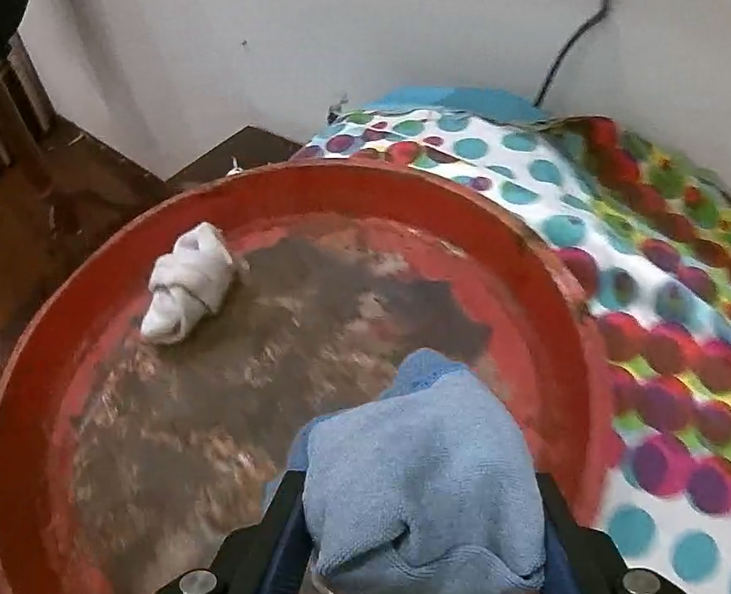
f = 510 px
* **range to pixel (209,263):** 284 millimeters
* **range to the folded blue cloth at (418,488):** 93 millimeters
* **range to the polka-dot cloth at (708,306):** 232 millimeters
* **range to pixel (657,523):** 182 millimeters
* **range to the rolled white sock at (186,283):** 274 millimeters
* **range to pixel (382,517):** 88 millimeters
